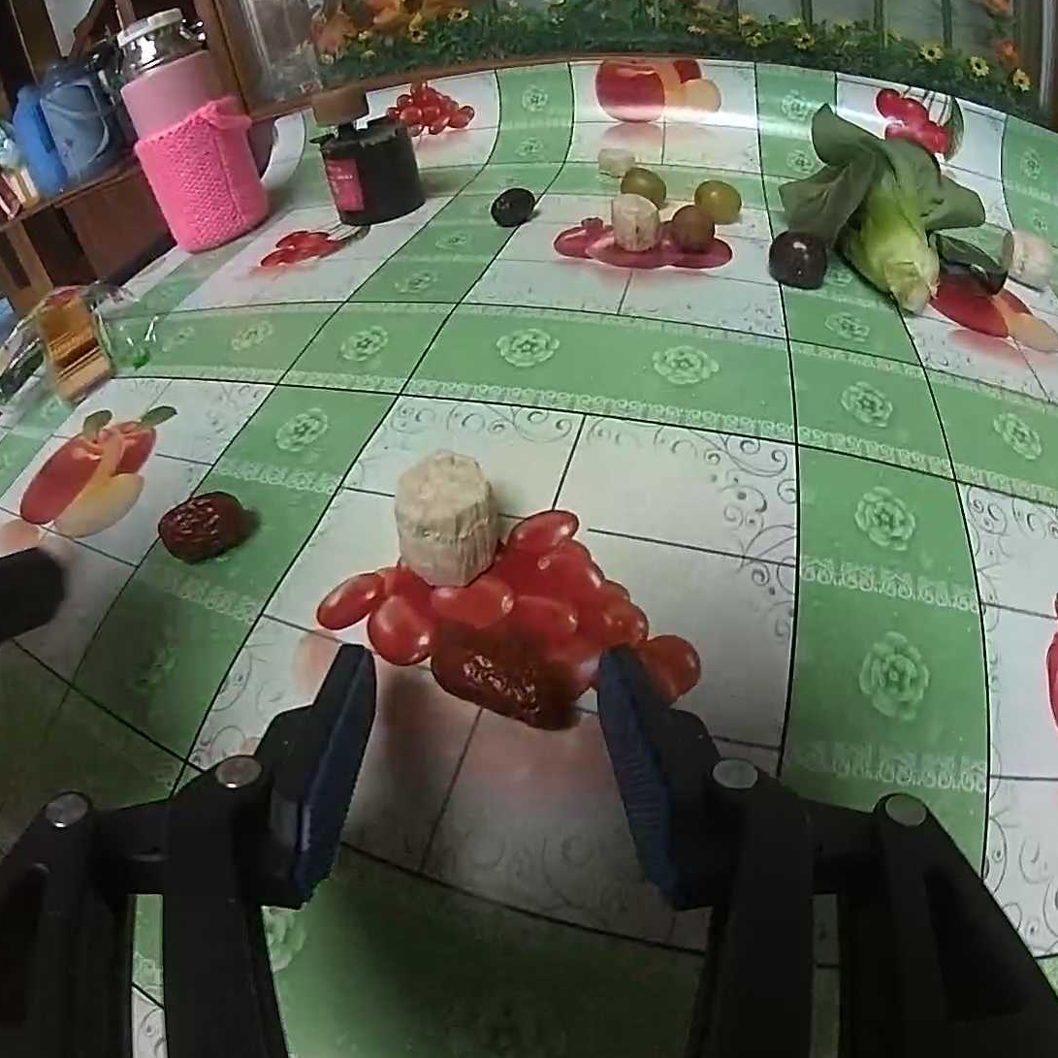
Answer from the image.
The longest visible dimension of the beige chunk at (442, 519) is 3.4 cm.
A grasp on the beige chunk at (442, 519) requires a jaw opening of about 2.4 cm.
Between the leafy green vegetable at (888, 201) and the beige chunk at (442, 519), the object deeper in the scene is the leafy green vegetable.
